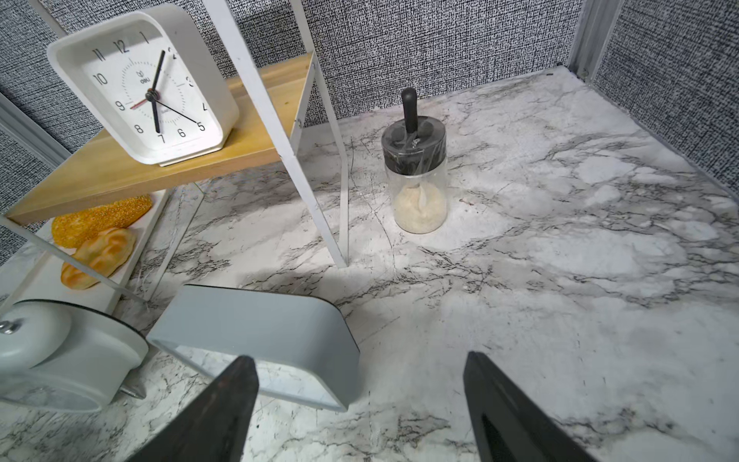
Straight-line range from the fingertips to the small white square clock: 23.9cm.
